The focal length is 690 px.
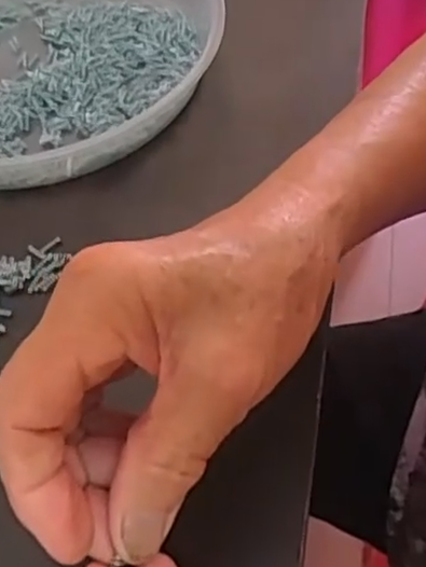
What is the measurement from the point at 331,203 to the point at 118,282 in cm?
8.1

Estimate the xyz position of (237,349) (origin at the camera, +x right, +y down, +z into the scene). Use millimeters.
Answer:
(7, 17, 198)

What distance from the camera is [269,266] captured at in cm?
20.6

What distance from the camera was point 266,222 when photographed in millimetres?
217

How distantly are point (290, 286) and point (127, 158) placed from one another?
19.0 centimetres

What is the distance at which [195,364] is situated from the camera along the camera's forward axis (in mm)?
197

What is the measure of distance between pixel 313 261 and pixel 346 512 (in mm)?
413

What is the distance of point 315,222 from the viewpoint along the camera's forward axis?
22.1 cm

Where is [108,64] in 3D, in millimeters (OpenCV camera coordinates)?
(-65, -136, 410)

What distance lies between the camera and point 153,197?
364mm

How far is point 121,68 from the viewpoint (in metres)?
0.41

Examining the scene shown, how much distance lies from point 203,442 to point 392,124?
13.9 cm

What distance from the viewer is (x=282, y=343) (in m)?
0.21

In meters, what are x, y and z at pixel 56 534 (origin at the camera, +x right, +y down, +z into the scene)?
(-0.042, 0.064, 0.201)

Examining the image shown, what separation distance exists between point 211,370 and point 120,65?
27.2 cm

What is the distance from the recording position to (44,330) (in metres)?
0.19

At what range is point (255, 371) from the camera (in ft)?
0.66
